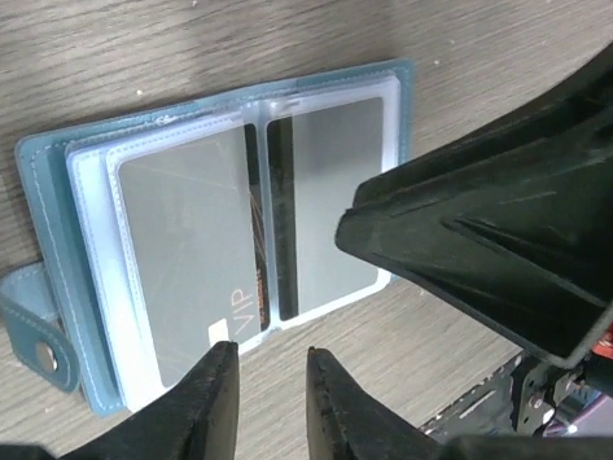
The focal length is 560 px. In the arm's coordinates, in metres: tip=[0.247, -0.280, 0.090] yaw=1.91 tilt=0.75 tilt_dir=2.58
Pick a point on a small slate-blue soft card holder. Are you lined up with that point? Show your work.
Small slate-blue soft card holder: at (51, 296)
Going straight down, the gripper lands at: (171, 277)
Offset right in the picture ≈ -0.037 m
Offset up in the picture ≈ -0.001 m
Picture right, in the arm's axes = (cos(yaw), sin(yaw)) = (cos(1.91), sin(1.91)) = (-0.333, 0.943)
Picture up, in the arm's axes = (-sin(yaw), cos(yaw)) = (-0.943, -0.333)
Move = offset right * picture right + offset up * picture up = -0.037 * (-0.333, 0.943) + (-0.001) * (-0.943, -0.333) = (0.013, -0.035) m
Target = tip + move = (0.247, -0.280) + (0.013, -0.035) = (0.260, -0.315) m
Distance to move = sqrt(0.013^2 + (-0.035)^2) = 0.037 m
Lined up (within 0.02 m)? 0.037 >= 0.02, so no
